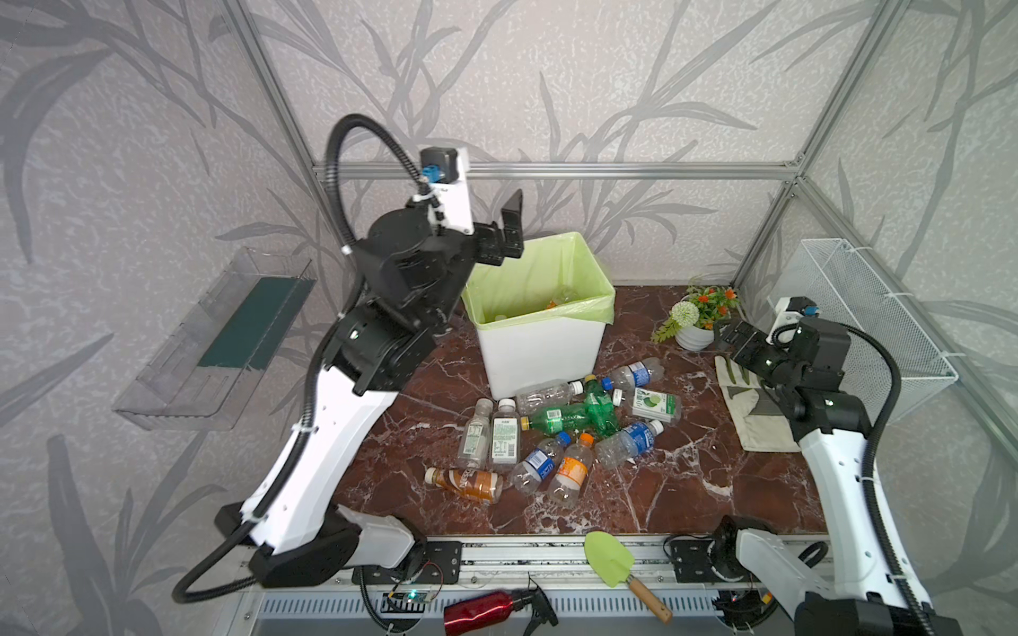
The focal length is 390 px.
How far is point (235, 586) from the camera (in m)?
0.430
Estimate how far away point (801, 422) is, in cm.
51.2
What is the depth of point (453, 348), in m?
1.085
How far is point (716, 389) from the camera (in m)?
1.003
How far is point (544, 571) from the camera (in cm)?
74.4
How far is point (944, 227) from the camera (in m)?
0.658
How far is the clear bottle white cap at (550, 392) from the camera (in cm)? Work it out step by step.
Actual span: about 17.5 cm
Opposite edges: (516, 403), (584, 382)
Span in pixels = sqrt((584 - 516)^2 + (403 - 382)^2) = 71 px
Distance = focal length * actual span / span in pixels = 390 * 17.5 / 71 = 96.1 cm
